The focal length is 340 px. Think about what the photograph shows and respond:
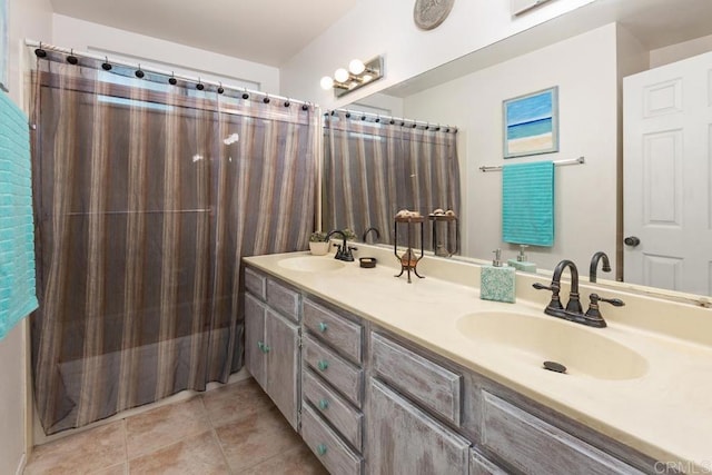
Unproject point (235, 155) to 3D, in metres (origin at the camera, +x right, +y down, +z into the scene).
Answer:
(-0.76, -0.52, 2.11)

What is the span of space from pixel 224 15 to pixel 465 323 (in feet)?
7.93

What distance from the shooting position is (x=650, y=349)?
2.74 feet

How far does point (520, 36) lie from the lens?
1316mm

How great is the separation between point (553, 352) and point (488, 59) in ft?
3.84

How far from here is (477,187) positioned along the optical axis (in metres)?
1.48

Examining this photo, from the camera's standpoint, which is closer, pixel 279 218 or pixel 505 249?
pixel 505 249

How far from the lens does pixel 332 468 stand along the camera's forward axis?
1.31 meters

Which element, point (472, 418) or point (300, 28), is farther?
point (300, 28)

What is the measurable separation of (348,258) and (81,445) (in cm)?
167

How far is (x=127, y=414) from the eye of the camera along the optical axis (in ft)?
6.29

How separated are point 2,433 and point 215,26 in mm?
2487

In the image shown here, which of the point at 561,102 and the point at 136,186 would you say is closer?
the point at 561,102

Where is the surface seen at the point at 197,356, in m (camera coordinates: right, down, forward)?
(-0.97, 0.73, 2.06)

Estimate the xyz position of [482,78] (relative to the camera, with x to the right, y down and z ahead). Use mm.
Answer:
(542, -683, 1445)

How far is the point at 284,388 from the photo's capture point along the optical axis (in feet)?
5.43

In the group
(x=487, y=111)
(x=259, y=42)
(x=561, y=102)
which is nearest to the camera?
(x=561, y=102)

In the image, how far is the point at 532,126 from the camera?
1.27m

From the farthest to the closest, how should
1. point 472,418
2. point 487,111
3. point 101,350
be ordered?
point 101,350 > point 487,111 > point 472,418

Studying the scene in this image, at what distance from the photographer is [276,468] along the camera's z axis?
1553 mm

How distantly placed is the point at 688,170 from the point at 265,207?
2.00 m

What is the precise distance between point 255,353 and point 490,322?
4.66 feet

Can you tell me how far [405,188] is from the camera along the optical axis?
1.87 meters
